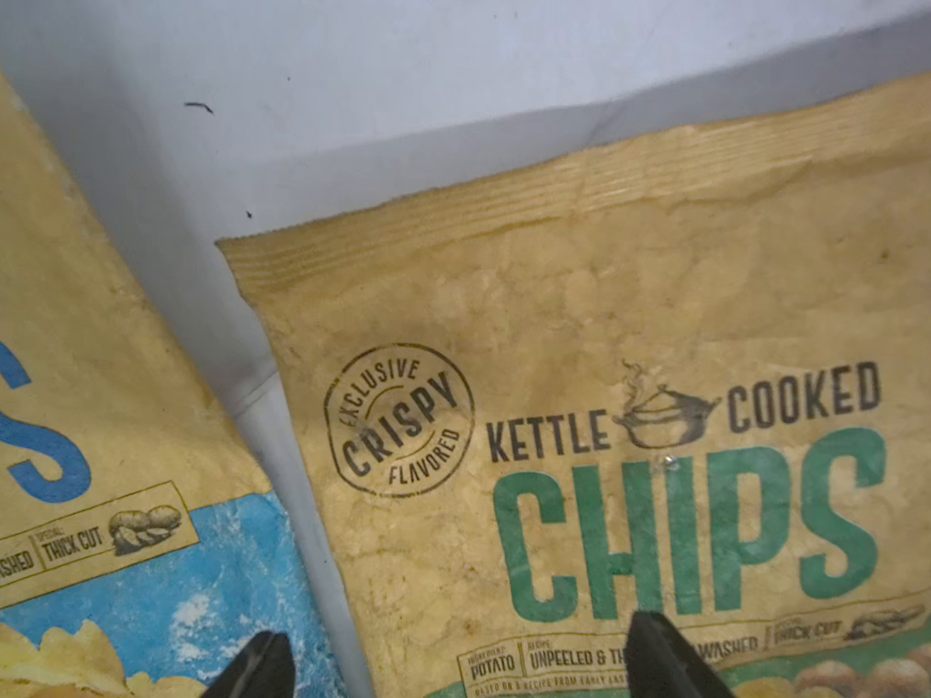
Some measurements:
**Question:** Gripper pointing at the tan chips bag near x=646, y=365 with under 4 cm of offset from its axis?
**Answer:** nope

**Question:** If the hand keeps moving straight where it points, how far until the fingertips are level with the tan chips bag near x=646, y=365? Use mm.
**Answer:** It's 51 mm.

